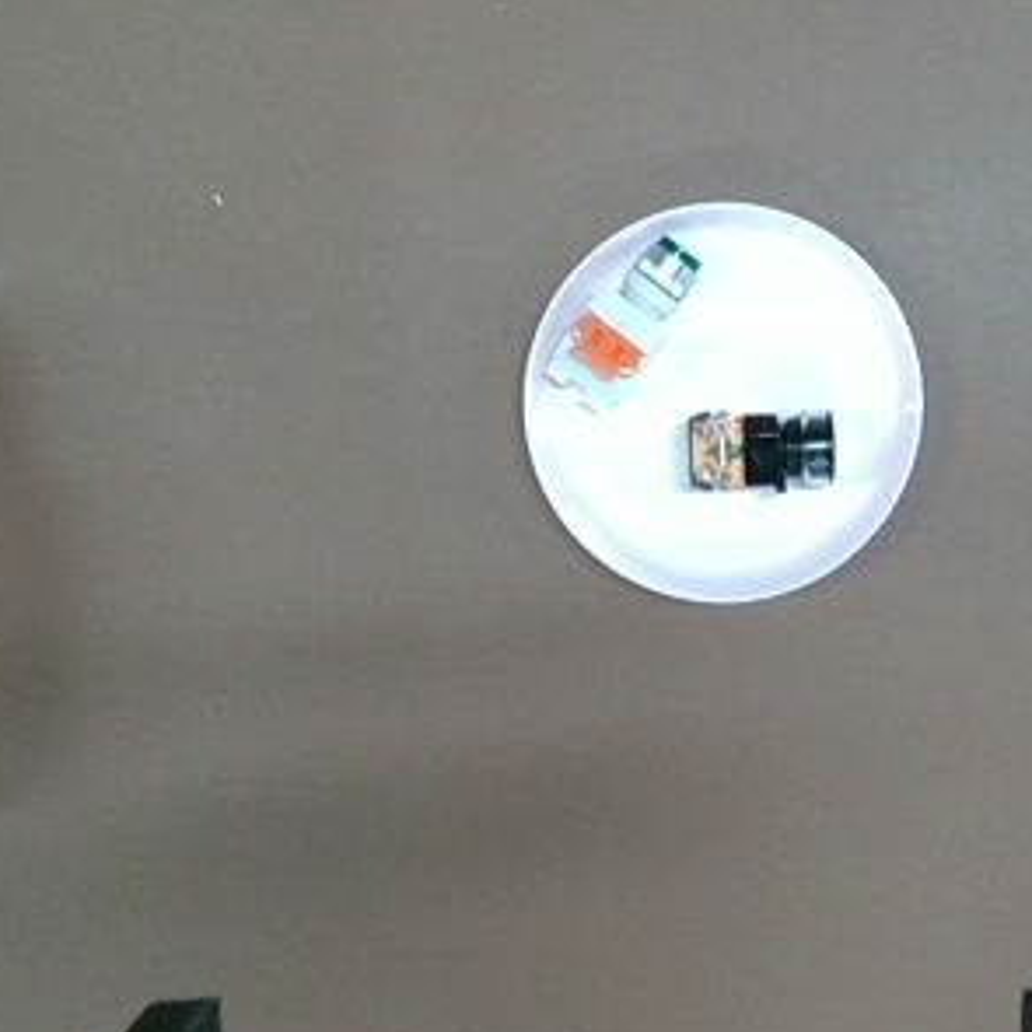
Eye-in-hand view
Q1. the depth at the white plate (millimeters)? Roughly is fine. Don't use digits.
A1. six hundred thirty-four millimetres

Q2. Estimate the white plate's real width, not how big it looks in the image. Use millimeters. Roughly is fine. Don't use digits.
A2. one hundred eighty-two millimetres

